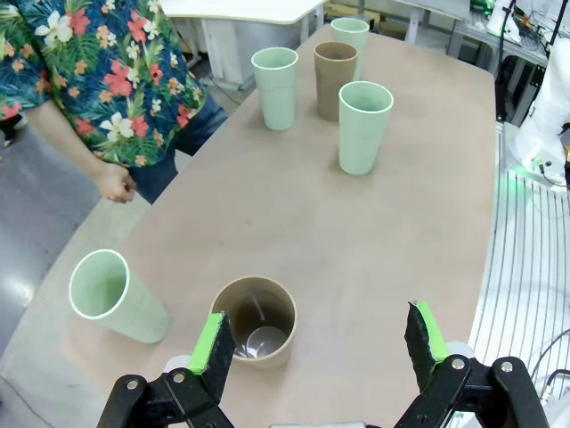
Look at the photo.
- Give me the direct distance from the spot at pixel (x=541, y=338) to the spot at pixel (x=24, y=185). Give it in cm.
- 294.7 cm
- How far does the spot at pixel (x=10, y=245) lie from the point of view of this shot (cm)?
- 158.8 cm
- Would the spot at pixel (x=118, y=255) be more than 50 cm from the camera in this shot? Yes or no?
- no
